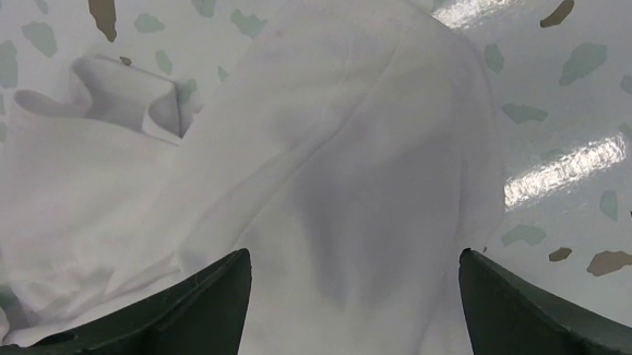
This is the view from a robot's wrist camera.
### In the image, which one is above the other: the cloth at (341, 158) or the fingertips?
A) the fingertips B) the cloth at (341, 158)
B

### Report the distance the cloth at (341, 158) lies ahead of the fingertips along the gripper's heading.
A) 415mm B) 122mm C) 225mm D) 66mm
D

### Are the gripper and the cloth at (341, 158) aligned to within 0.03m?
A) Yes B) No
A

